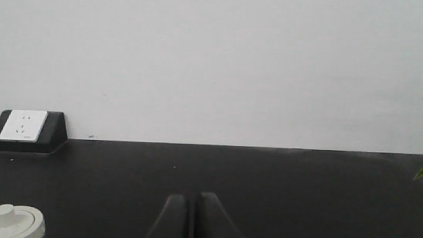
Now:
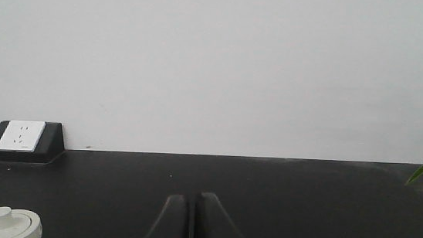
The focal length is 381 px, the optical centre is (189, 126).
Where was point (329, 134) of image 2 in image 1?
[335, 125]
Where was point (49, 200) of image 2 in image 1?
[52, 192]
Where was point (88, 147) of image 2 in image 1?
[91, 137]
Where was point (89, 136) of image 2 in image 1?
[91, 126]
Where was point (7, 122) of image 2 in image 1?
[9, 111]
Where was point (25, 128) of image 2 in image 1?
[27, 118]
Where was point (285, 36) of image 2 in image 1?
[292, 25]
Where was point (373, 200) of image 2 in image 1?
[378, 193]
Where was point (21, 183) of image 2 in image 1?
[24, 174]
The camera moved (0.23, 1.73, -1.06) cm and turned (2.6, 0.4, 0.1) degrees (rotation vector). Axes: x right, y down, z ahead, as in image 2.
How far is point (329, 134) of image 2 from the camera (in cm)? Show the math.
Same point in image 1: (335, 125)
Lens distortion: small
Without the rotation = (335, 125) rotated by (-2.6, -0.4, -0.1) degrees = (332, 142)
Shift in y = 142 - 134 = 8 px, too small to triangulate
Depth by eye ≈ 85.2 cm
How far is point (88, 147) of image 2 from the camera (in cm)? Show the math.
Same point in image 1: (91, 137)
Lens distortion: small
Without the rotation = (91, 137) rotated by (-2.6, -0.4, -0.1) degrees = (88, 155)
Shift in y = 155 - 147 = 8 px, too small to triangulate
Depth by eye ≈ 91.7 cm
